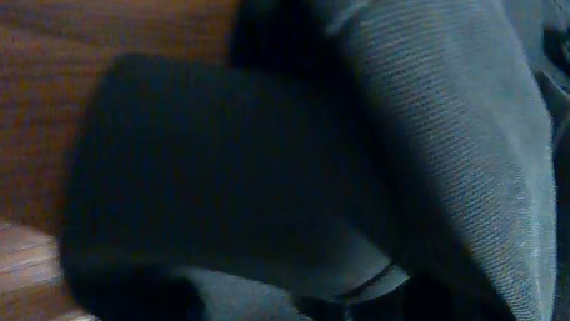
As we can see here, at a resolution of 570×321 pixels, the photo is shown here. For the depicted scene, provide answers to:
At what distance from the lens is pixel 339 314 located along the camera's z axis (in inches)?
4.10

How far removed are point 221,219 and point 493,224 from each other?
5.8 centimetres

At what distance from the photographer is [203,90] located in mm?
93

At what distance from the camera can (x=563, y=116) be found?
125 millimetres

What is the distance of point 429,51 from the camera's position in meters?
0.083

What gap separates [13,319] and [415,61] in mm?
104

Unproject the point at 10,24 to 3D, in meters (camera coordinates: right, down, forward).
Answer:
(-0.056, -0.028, 0.091)

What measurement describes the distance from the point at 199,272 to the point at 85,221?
28 mm

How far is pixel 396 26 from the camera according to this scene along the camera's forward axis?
0.083 metres

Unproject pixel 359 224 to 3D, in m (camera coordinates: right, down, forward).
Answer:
(0.016, 0.014, 0.087)

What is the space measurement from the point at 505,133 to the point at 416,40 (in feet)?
0.097

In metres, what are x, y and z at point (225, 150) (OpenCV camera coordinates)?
(-0.012, -0.002, 0.090)

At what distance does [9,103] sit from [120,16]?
30mm

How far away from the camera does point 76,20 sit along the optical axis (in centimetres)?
9.6

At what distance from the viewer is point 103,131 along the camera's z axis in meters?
0.095

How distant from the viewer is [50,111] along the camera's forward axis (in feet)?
0.313

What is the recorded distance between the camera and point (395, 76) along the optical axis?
0.271ft

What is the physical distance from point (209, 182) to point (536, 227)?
7.6 centimetres
